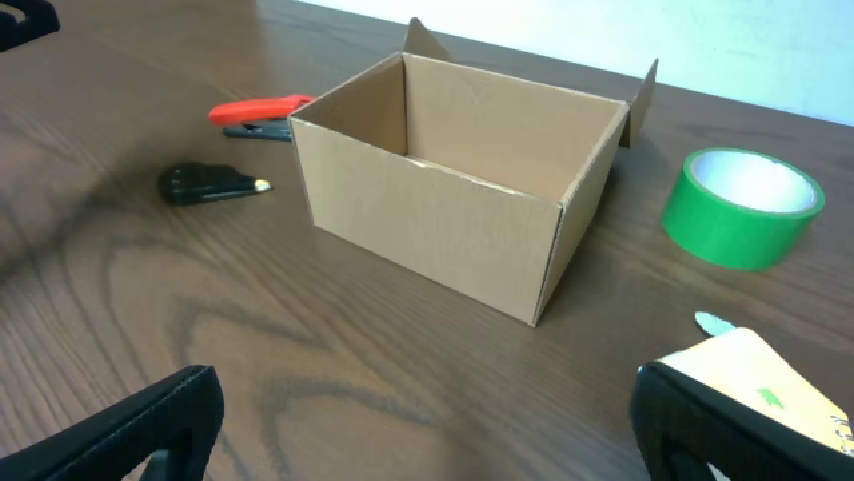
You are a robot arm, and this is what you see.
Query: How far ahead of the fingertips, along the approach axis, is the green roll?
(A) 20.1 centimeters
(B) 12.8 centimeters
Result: A
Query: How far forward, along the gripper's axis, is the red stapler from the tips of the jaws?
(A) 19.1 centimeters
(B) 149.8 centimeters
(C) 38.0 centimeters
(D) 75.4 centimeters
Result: C
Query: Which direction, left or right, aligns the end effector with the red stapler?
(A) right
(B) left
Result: B
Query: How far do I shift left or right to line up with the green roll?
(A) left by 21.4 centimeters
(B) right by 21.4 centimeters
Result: B
